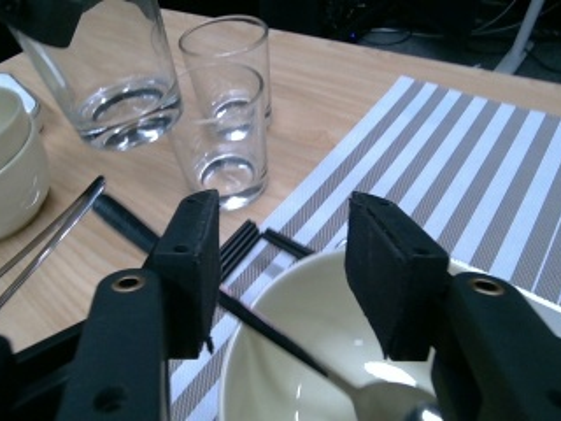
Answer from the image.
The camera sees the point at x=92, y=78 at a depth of 172 mm.
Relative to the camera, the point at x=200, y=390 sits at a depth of 201 mm.
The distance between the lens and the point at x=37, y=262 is 266 mm.
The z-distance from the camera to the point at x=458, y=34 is 1504 mm.
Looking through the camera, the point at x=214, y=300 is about 89 mm away.
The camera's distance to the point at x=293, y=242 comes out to 232 mm.
